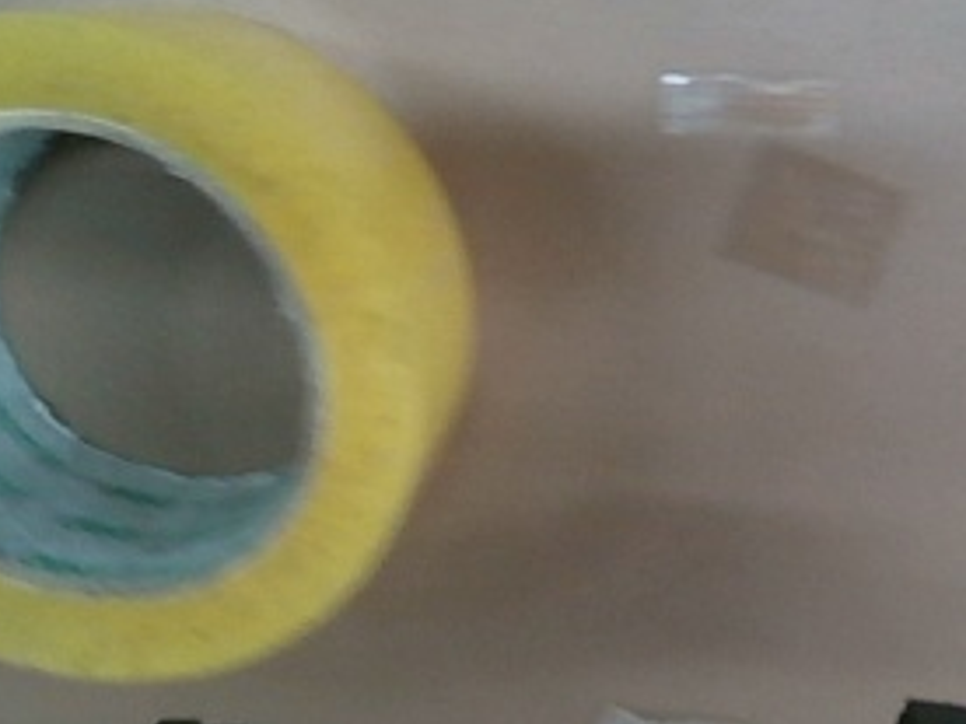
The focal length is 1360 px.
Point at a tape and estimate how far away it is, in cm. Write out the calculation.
Location: (61, 554)
Edge pixels: (98, 12), (98, 676)
Span in pixels = 676 - 12 = 664 px
Physical span ≈ 10.5 cm
Depth = focal length · physical span / span in pixels = 1360 · 10.5 / 664 = 21.5 cm
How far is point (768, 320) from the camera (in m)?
0.253
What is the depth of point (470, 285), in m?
0.252
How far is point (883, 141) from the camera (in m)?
0.245
